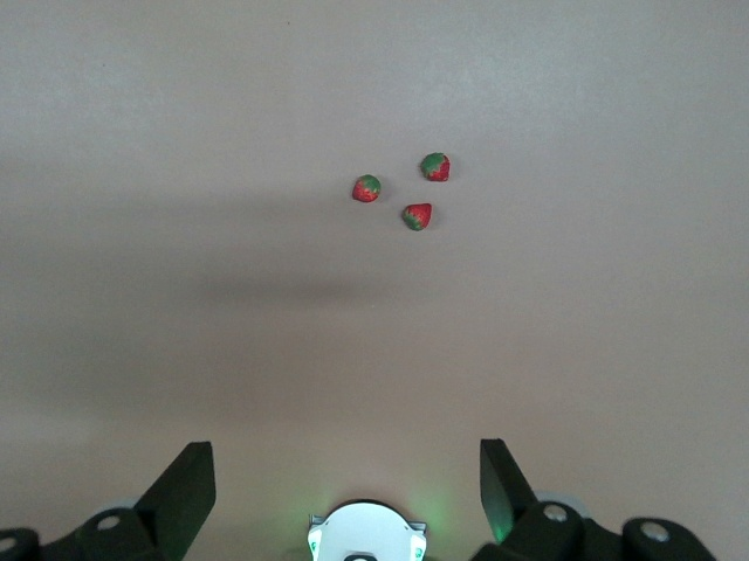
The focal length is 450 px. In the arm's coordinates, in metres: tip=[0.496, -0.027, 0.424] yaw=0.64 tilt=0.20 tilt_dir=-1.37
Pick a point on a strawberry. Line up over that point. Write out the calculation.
Strawberry: pixel (417, 215)
Where the gripper would land: (395, 229)
Offset right in the picture ~ 0.028 m
Offset up in the picture ~ 0.020 m
Picture right, in the arm's axes = (cos(yaw), sin(yaw)) = (cos(0.64), sin(0.64)) = (0.802, 0.597)
Picture up, in the arm's axes = (-sin(yaw), cos(yaw)) = (-0.597, 0.802)
Move = offset right * picture right + offset up * picture up = 0.028 * (0.802, 0.597) + 0.020 * (-0.597, 0.802) = (0.011, 0.033) m
Goal = tip + move = (0.496, -0.027) + (0.011, 0.033) = (0.507, 0.006) m
Length of the move = sqrt(0.011**2 + 0.033**2) = 0.035 m
Already lined up (within 0.02 m)? 0.035 >= 0.02, so no
